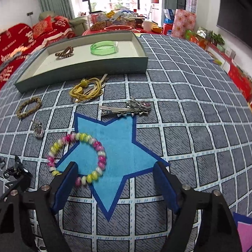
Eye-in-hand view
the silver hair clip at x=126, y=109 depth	0.15 metres
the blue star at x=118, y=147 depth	0.13 metres
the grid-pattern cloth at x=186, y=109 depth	0.16 metres
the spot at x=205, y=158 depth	0.12 metres
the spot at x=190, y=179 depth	0.11 metres
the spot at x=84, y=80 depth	0.18 metres
